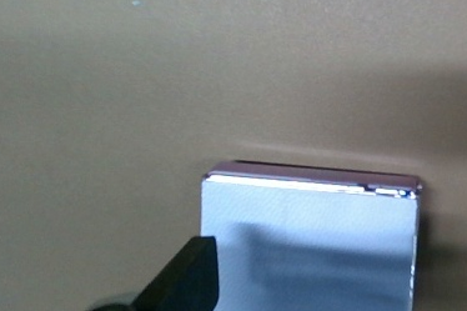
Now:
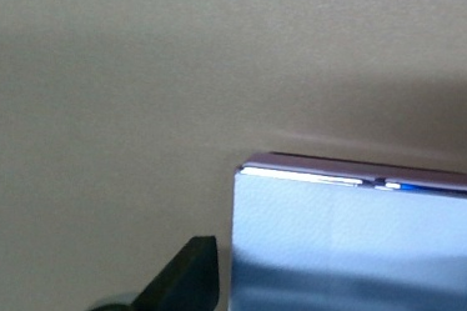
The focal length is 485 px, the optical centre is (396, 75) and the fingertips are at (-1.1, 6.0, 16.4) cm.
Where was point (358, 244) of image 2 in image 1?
[309, 239]
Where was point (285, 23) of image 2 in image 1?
[262, 27]
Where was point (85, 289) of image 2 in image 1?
[75, 288]
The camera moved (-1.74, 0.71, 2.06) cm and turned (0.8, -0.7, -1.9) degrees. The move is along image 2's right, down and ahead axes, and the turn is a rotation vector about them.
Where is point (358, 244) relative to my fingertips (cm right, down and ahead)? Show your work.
In image 1: (309, 239)
Lens distortion: small
With the camera's turn undone = (309, 239) rotated by (-0.8, 0.7, 1.9) degrees = (309, 243)
Disparity in x = 309 - 358 = -49 px
Pixels from centre = 309 - 396 = -87 px
Depth = (focal length · move right - pixels from centre · move ahead) / disparity = (485 · (-1.74) - (-87) · 2.06) / (-49) = (-843.9 - (-179.22)) / (-49) = -664.68 / (-49) = 13.6 cm
Right of the camera = (x - centre x) · depth / focal length = (358 - 396) · 13.6 / 485 = -1.1 cm
Down from the camera = (y - centre y) · depth / focal length = (244 - 75) · 13.6 / 485 = 4.7 cm
From the fingertips = (right, down, depth) - fingertips = (-1.1, 4.7, 13.6) - (-1.1, 6.0, 16.4) = (0.0, -1.3, -2.8) cm
Would the fingertips close on that exact spot? maybe
